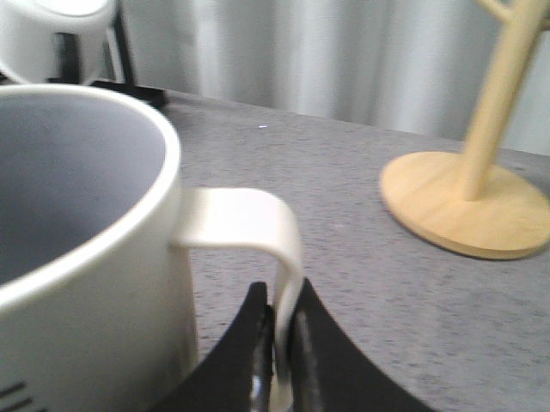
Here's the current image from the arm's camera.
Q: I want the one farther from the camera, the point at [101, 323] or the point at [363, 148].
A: point at [363, 148]
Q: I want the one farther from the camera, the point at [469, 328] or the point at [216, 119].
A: point at [216, 119]
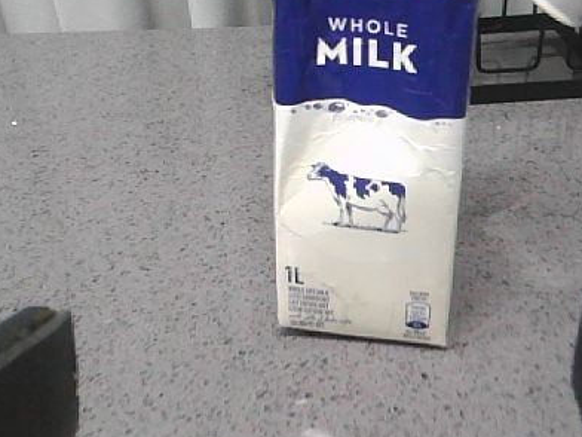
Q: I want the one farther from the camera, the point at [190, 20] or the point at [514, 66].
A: point at [190, 20]
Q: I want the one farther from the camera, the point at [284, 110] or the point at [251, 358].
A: point at [251, 358]
